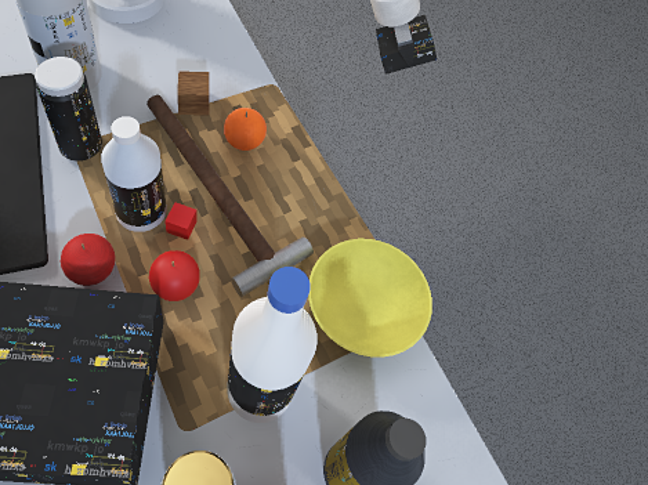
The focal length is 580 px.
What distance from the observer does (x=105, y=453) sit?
555mm

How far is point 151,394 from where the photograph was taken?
0.660 m

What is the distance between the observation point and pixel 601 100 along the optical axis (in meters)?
2.203

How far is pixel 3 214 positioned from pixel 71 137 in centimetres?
13.1

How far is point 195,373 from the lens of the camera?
27.08 inches

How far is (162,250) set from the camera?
75.0cm

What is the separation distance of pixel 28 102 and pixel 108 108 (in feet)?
0.371

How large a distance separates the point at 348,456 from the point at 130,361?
23.4cm

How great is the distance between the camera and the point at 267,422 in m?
0.678

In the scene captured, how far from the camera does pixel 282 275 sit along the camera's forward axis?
0.433 m

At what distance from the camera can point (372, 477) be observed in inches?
20.64

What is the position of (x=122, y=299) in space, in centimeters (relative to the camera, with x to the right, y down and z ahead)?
(-21.7, 6.1, 62.3)

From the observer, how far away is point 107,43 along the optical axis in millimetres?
896

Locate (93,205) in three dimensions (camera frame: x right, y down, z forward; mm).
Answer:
(-310, -49, 763)

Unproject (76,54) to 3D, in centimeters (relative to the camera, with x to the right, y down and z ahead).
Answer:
(-34.7, -26.3, 77.5)
